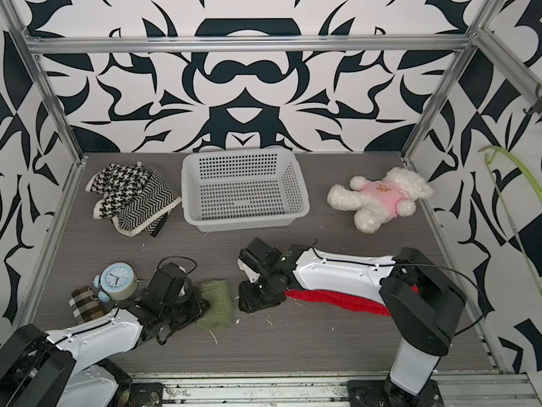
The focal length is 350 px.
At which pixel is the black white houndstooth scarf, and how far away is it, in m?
(135, 197), 0.967 m
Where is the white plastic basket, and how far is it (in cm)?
(224, 189), 112.0 cm
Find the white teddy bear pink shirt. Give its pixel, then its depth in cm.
(374, 202), 100.6 cm
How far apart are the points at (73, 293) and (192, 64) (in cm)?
69.3
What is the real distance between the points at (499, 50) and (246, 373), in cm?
97.0
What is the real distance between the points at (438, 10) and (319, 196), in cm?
56.6
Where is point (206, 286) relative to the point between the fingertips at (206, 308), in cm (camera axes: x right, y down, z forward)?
0.0, -6.1, -1.9
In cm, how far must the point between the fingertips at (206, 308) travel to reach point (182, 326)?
10.0
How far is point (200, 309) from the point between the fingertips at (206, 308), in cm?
11.1
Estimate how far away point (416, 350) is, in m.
0.512
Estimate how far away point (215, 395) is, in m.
0.769
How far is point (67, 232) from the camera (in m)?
1.031
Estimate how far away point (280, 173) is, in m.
1.123
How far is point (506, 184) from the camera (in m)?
0.839
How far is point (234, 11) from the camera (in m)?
0.887
